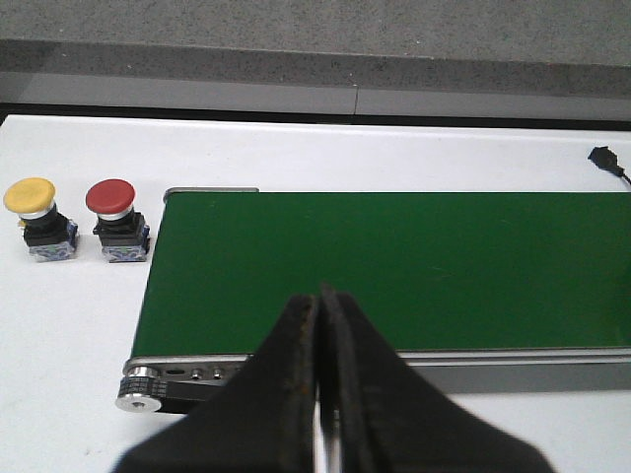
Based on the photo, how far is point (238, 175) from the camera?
52.9cm

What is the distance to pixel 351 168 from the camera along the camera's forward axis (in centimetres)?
54.6

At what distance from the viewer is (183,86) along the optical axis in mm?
560

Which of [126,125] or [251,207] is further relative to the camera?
[126,125]

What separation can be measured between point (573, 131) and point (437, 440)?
642 mm

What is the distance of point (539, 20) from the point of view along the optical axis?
600 mm

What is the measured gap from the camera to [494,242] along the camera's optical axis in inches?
15.46

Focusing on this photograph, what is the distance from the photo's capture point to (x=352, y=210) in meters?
0.409

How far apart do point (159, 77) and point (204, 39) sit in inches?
2.72

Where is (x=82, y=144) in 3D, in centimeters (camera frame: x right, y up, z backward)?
(-26.4, 7.9, -54.9)

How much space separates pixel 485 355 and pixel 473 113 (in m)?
0.359

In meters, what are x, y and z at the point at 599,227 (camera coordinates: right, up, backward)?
(0.238, -0.011, -0.410)

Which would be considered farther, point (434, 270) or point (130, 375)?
point (434, 270)

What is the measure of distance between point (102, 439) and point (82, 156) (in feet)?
1.032

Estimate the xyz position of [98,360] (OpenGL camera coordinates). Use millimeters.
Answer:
(-170, -114, -381)

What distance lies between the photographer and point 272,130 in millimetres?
585

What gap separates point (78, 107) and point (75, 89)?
2.8 centimetres

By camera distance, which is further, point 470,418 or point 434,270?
point 434,270

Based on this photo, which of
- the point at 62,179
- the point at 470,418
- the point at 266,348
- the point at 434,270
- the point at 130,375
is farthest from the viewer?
the point at 62,179

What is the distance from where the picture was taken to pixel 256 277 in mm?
359

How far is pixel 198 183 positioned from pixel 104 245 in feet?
0.411

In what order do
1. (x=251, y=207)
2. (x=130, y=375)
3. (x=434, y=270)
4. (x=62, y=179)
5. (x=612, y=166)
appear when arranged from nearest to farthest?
(x=130, y=375)
(x=434, y=270)
(x=251, y=207)
(x=62, y=179)
(x=612, y=166)

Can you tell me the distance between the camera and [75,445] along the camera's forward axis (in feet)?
1.106
